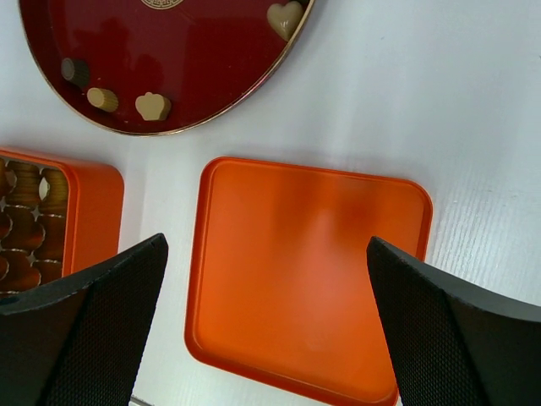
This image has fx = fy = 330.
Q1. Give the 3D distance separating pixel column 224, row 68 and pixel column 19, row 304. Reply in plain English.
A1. My estimate is 10 inches.

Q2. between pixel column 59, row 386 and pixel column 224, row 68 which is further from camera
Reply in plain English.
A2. Pixel column 224, row 68 is further away.

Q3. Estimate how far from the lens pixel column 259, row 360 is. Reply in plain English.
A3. Depth: 11 inches.

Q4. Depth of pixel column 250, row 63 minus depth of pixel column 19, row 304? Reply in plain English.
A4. 8 inches farther.

